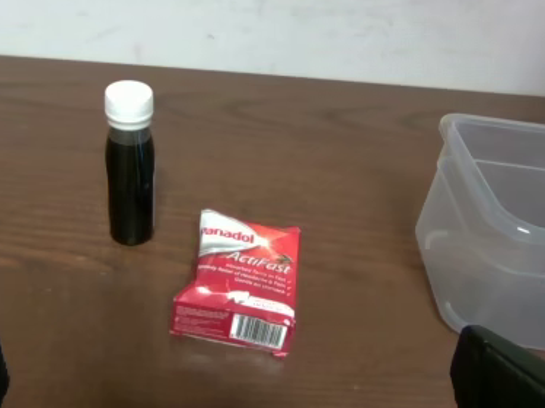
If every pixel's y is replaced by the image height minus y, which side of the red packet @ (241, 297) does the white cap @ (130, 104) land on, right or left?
Left
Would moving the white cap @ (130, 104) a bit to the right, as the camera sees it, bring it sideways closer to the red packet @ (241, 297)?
Yes
